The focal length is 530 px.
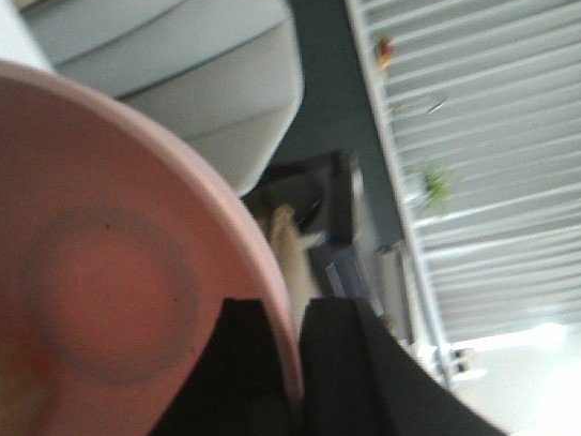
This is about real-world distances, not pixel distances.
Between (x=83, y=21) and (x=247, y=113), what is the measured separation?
340 millimetres

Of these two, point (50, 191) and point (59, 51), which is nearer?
point (50, 191)

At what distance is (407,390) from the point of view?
8.0 cm

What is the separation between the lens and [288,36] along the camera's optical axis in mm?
1078

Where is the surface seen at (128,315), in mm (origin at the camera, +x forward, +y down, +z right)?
(159, 29, -48)

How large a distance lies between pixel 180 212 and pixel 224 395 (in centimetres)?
6.9

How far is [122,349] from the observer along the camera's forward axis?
0.161m

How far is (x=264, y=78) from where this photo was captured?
1.056 metres

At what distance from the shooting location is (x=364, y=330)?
0.097 metres

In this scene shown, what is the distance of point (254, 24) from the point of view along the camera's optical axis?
1.008 meters

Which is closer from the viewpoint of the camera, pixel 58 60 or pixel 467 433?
pixel 467 433

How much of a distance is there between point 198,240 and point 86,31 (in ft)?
2.894

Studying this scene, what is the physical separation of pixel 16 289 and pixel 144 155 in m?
0.066

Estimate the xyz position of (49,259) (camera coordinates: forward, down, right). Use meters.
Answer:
(0.157, 0.012, -0.071)

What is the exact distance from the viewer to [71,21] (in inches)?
34.03

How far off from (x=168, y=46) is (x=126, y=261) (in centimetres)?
90.2

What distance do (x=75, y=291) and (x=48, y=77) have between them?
78mm

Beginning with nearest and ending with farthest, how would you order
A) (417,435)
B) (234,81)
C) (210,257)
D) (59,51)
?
(417,435) < (210,257) < (59,51) < (234,81)

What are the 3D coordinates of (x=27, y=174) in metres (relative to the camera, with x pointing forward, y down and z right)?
(0.140, -0.012, -0.070)

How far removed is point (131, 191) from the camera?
142 mm

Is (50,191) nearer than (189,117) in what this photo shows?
Yes

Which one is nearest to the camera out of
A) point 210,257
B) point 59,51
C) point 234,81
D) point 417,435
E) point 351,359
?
point 417,435

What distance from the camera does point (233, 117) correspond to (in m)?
1.059
